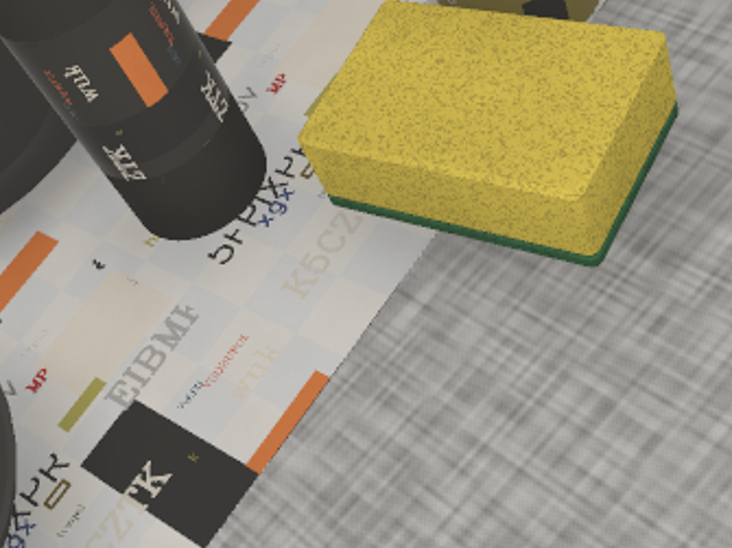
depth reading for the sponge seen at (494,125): 16.4 inches
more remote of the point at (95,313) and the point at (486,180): the point at (95,313)
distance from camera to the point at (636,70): 16.1 inches
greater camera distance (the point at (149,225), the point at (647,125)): the point at (149,225)
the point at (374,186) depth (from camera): 17.5 inches
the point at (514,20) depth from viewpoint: 17.4 inches
